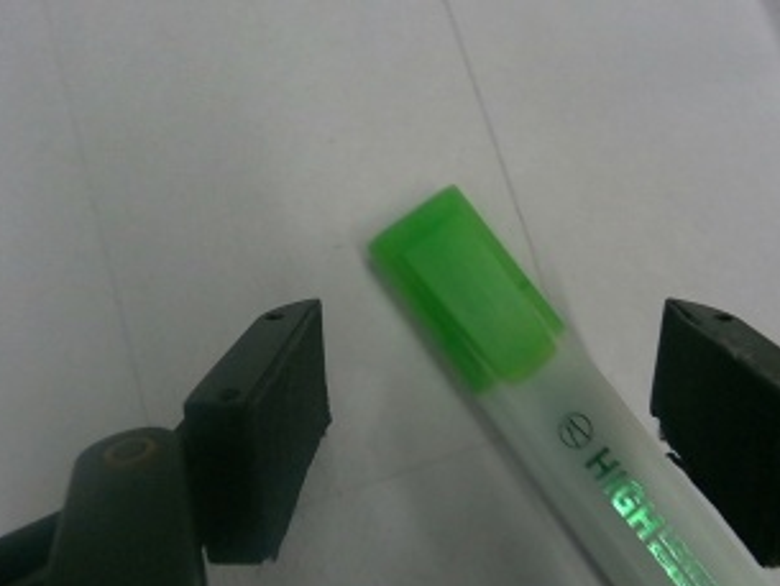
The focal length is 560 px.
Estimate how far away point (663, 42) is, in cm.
14.3
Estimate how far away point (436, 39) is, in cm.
13.7
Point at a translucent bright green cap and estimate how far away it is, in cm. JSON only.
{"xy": [474, 300], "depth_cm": 11.4}
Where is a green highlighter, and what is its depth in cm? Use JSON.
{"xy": [678, 569], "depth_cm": 11.0}
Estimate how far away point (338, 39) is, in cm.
13.4
